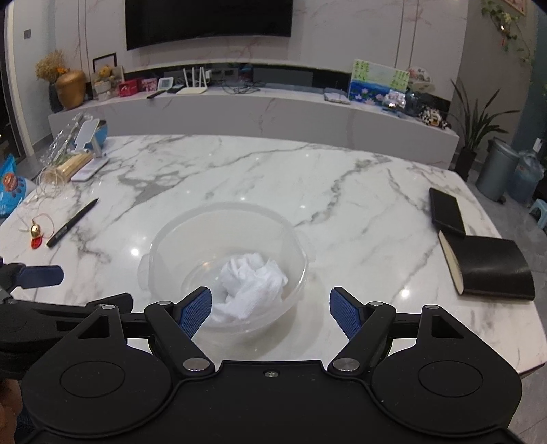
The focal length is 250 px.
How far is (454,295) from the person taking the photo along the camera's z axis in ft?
0.95

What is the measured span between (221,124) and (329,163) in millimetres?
1154

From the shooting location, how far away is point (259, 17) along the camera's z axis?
1.11 metres

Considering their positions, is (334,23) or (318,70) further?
(318,70)

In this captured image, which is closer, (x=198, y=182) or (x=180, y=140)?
(x=198, y=182)

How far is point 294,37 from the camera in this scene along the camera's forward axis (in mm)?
1240

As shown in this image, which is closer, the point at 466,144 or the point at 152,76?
the point at 466,144

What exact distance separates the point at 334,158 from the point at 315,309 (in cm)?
39.0

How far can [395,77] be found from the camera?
1272 millimetres

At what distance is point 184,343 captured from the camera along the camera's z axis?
0.210ft

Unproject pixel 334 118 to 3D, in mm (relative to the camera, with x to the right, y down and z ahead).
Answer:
(361, -649, 1354)

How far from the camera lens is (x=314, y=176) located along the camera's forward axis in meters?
0.49

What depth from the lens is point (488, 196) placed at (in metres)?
1.28

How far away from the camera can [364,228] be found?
1.266ft

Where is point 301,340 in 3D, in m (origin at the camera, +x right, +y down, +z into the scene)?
(0.030, 0.115, 0.250)

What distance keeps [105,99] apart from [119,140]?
4.740ft

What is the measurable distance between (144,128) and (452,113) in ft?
7.11

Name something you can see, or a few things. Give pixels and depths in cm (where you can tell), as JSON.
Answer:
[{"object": "crumpled white cloth", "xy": [253, 283], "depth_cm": 23.2}, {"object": "clear plastic bowl", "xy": [191, 225]}, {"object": "black pen", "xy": [72, 224], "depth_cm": 35.2}, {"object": "white marble table", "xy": [342, 191], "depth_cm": 45.9}]
